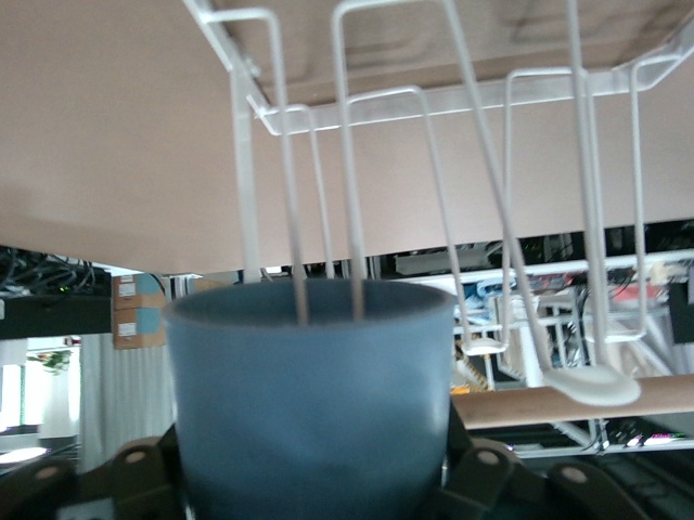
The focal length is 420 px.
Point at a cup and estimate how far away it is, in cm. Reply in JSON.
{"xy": [315, 402], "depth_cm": 8.6}
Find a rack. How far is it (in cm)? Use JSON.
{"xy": [434, 103], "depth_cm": 26.0}
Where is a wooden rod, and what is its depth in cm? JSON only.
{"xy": [662, 395], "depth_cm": 15.6}
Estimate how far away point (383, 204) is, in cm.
49.1
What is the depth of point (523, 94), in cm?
25.3
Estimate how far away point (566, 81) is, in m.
0.25
